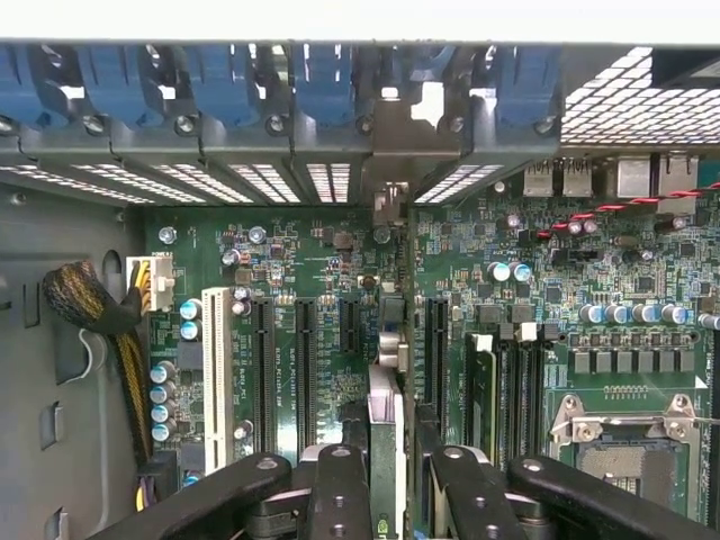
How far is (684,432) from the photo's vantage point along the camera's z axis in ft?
0.70

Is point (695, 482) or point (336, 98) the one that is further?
point (695, 482)

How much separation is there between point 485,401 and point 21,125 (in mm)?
184

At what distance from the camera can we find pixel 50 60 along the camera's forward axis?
0.290 ft

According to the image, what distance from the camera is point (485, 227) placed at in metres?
0.21

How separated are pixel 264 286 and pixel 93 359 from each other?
0.248ft

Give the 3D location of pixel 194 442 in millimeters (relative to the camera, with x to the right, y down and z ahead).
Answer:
(-78, 80, 209)

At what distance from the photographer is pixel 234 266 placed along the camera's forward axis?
0.684ft

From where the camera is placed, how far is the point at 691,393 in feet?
0.71

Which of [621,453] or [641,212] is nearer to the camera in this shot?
[641,212]

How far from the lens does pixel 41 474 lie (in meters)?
0.15

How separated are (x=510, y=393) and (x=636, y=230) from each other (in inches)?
3.95

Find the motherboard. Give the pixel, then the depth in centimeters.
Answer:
(630, 281), 21.4 centimeters

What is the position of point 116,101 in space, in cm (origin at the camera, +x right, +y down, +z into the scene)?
(-4.8, -3.5, 8.8)

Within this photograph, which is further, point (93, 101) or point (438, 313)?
point (438, 313)

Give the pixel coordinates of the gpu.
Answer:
(385,429)

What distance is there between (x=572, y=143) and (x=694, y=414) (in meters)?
0.15

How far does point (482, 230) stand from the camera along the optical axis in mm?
211

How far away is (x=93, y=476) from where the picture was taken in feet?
0.58
